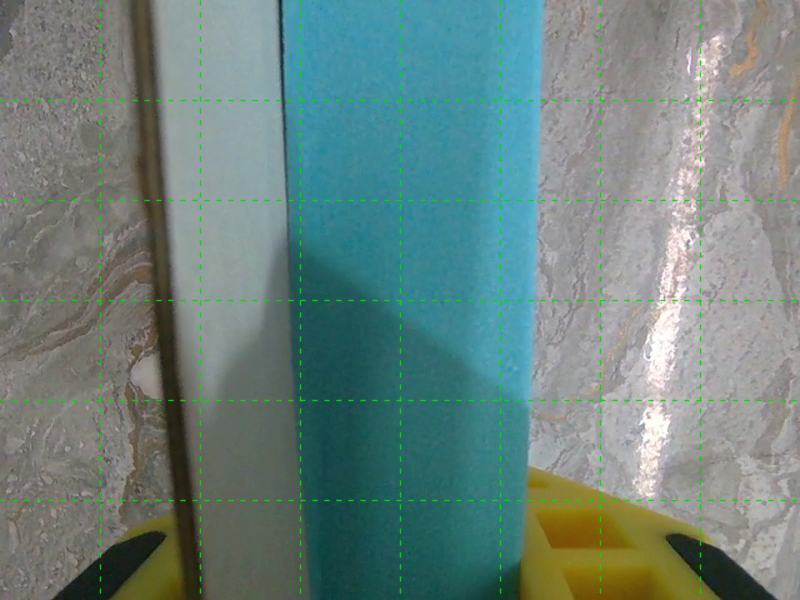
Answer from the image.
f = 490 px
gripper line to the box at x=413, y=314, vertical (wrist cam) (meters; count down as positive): -0.047
